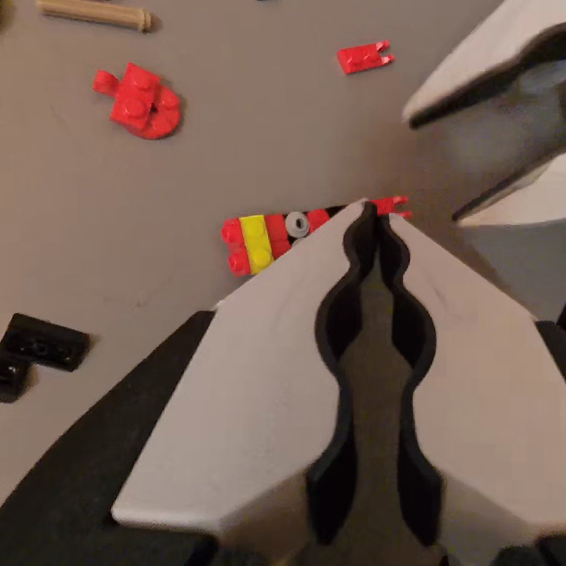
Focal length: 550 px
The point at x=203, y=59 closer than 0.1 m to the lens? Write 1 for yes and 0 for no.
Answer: 0
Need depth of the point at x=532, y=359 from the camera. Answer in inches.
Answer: 3.2 in.
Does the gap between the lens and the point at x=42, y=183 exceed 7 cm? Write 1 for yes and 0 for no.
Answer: 1
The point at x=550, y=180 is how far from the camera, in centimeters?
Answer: 11.4 cm.
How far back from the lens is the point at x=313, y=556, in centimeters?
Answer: 16.5 cm.
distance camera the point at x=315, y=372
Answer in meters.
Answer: 0.086 m.
